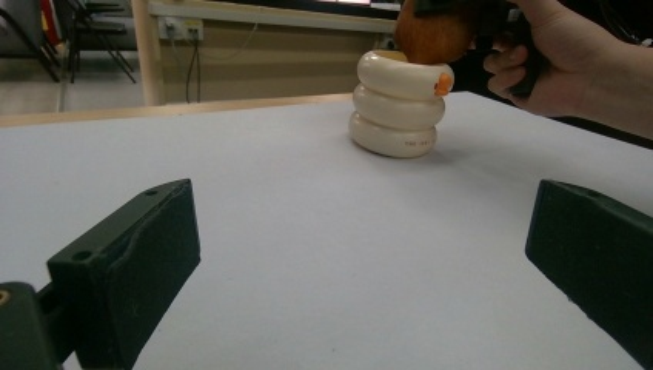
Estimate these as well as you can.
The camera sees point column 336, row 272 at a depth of 21cm.
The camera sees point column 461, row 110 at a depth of 58cm.
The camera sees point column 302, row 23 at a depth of 157cm.
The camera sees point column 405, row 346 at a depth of 17cm.
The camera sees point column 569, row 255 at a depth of 8cm.
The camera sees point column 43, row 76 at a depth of 273cm.
